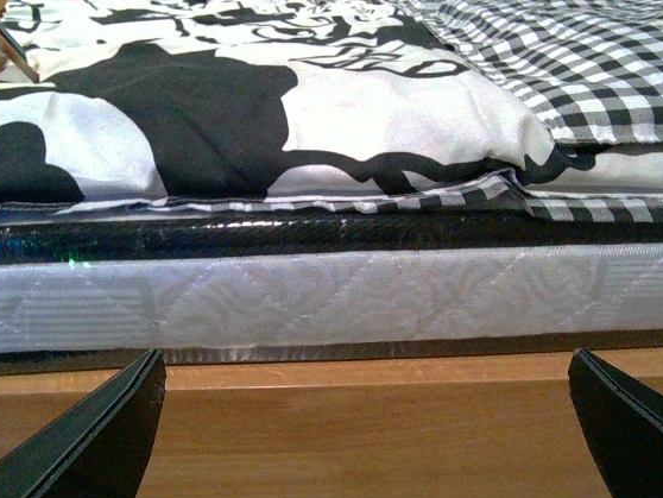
**Could you tell me how far apart the spot at pixel (133,440) and the spot at pixel (317,208) really are?
A: 16 centimeters
B: 10 centimeters**
A

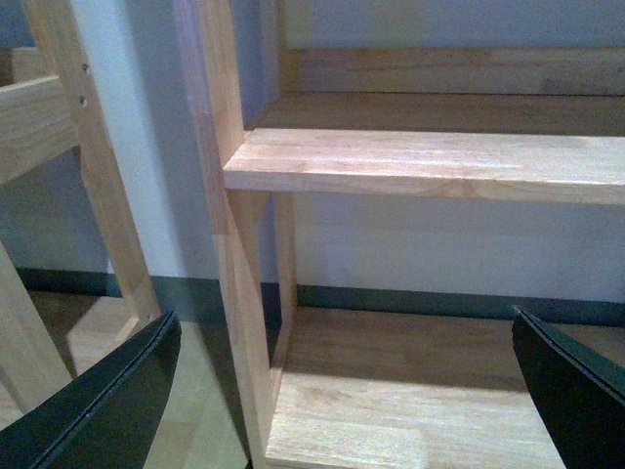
**Could you tell me how far apart the spot at pixel (208,82) and the spot at pixel (219,250) really are?
A: 63 centimeters
B: 29 centimeters
C: 6 centimeters
D: 13 centimeters**
D

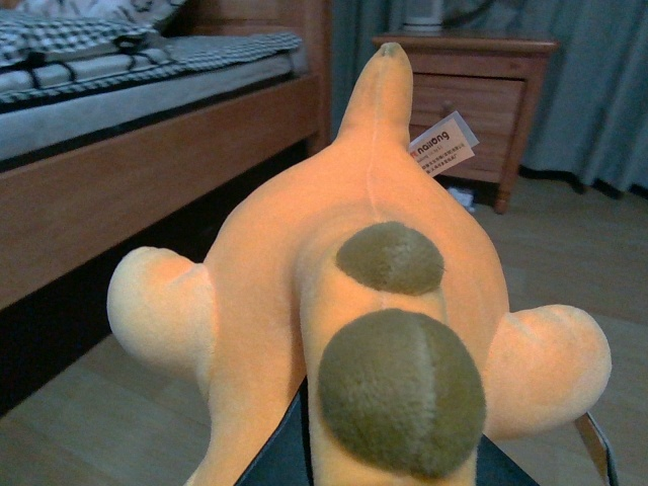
**Could you tell me how far apart the spot at pixel (233,263) and the spot at pixel (217,95) really are?
A: 163 centimeters
B: 76 centimeters
C: 349 centimeters
D: 747 centimeters**
B

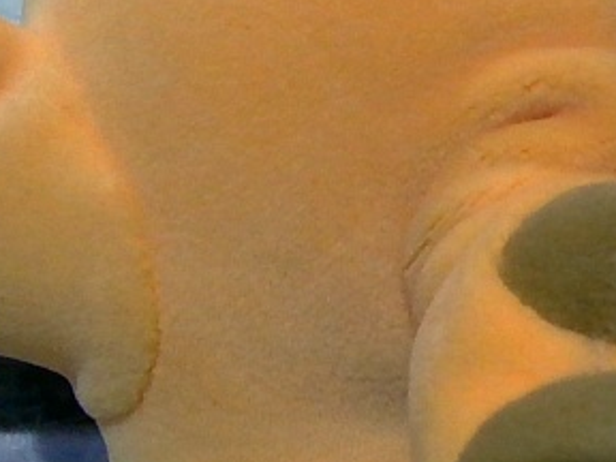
**Could you tell me how far apart the spot at pixel (125,232) and the spot at pixel (18,50) really are?
A: 3 centimeters
B: 6 centimeters**
A

